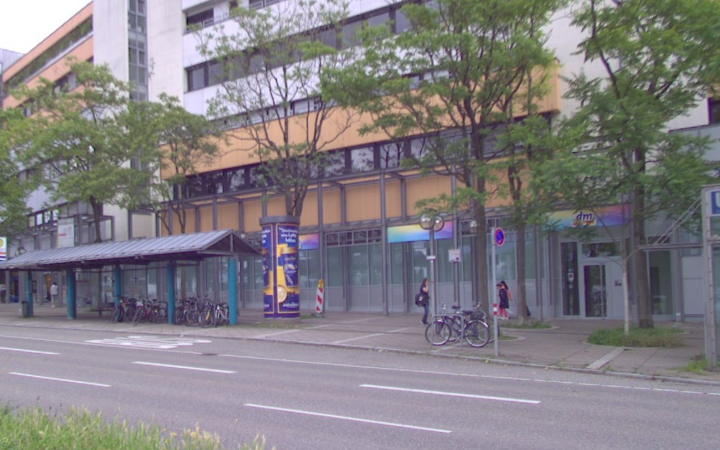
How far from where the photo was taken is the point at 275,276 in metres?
24.9

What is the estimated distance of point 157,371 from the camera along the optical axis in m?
13.0

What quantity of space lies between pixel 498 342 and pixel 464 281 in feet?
38.4

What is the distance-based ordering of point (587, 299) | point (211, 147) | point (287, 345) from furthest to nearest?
point (211, 147)
point (587, 299)
point (287, 345)

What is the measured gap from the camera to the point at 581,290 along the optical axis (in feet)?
93.2

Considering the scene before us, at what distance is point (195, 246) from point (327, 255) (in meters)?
10.8

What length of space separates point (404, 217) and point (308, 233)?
18.9 ft

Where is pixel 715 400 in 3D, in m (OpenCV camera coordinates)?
(5.31, 2.58, 10.47)

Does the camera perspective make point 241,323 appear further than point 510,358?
Yes

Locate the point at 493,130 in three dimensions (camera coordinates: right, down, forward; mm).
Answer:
(3940, -2743, 20678)

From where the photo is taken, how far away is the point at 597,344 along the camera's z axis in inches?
728

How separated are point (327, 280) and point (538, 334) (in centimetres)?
1450

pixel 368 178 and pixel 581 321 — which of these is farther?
pixel 368 178

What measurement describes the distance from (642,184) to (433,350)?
724cm

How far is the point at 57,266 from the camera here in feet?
107

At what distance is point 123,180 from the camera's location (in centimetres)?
2828

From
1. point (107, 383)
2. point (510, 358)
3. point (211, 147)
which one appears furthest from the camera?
point (211, 147)

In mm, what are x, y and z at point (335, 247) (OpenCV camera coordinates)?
(-1300, 1148, 34208)

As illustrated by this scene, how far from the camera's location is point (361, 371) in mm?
13738

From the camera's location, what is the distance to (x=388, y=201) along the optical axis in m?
32.8

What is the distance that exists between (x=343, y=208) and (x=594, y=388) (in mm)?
22782

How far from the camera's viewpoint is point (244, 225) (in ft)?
121

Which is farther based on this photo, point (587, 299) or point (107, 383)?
point (587, 299)
